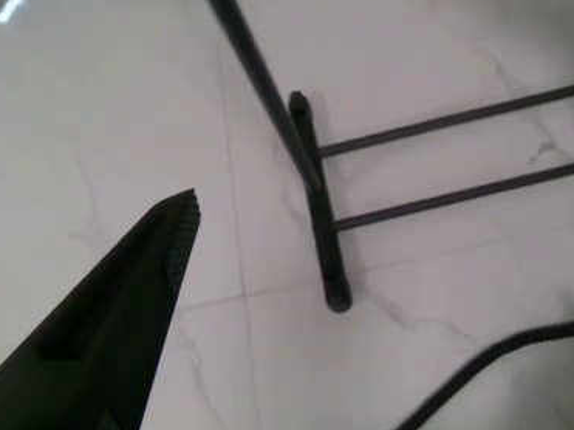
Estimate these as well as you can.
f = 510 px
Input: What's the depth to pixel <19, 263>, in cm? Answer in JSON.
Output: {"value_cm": 95.4}
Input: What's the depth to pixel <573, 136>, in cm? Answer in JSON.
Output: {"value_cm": 79.5}
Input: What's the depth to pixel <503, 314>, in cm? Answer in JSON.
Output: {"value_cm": 72.7}
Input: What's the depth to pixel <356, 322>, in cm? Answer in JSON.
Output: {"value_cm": 77.7}
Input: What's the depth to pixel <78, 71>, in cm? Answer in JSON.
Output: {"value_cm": 110.2}
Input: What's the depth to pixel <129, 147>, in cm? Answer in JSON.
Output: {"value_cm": 100.0}
